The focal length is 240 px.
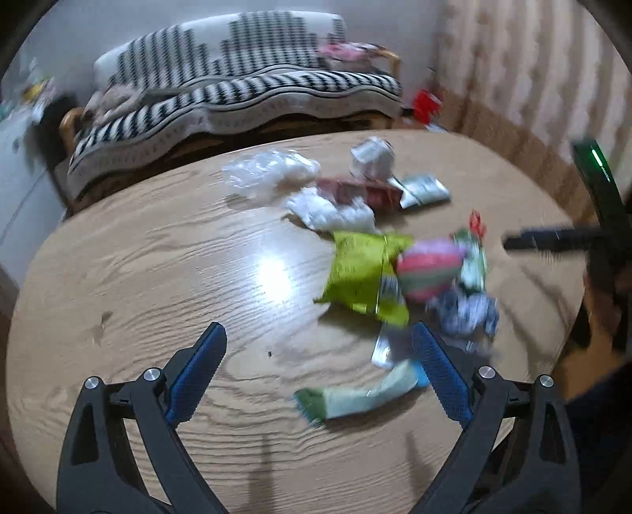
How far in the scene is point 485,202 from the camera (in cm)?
33.6

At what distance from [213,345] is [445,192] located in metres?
0.351

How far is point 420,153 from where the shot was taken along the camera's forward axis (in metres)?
0.434

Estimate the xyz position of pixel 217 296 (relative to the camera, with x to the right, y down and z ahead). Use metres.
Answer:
(-0.092, 0.038, 0.210)

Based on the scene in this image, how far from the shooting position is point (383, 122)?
1.241m

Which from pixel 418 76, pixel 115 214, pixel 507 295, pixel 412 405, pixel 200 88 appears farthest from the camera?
pixel 418 76

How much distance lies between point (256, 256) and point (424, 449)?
235 millimetres

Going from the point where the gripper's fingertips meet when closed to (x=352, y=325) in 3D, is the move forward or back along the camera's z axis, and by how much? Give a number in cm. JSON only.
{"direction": "forward", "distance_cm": 6.7}

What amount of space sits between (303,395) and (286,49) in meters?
1.627

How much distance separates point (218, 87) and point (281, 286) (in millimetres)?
1001

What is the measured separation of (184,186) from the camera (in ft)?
1.096

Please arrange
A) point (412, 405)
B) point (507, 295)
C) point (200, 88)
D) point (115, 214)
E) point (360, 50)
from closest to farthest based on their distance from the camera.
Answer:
point (412, 405) → point (507, 295) → point (115, 214) → point (200, 88) → point (360, 50)

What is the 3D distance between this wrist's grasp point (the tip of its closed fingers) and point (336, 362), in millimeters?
68

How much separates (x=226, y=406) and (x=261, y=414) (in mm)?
28

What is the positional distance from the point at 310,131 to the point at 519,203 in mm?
893

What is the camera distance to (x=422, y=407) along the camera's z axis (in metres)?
0.149

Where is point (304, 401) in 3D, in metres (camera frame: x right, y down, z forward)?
(-0.009, 0.101, 0.146)

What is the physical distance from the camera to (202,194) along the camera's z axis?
12.44 inches

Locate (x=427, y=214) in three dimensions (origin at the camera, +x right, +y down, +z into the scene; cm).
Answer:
(14.8, -5.5, 29.9)

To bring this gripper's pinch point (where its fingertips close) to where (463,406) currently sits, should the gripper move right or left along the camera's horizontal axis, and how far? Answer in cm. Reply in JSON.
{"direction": "right", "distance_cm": 4.7}

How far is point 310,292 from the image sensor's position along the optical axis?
0.217 metres

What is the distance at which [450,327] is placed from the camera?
0.170 m

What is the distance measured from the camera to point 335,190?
246mm

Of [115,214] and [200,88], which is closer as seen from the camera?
[115,214]

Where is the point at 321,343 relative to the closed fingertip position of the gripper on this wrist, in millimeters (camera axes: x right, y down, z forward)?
(4, 36, 55)

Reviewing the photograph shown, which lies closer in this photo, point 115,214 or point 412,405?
point 412,405

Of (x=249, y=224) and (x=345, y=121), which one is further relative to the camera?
(x=345, y=121)
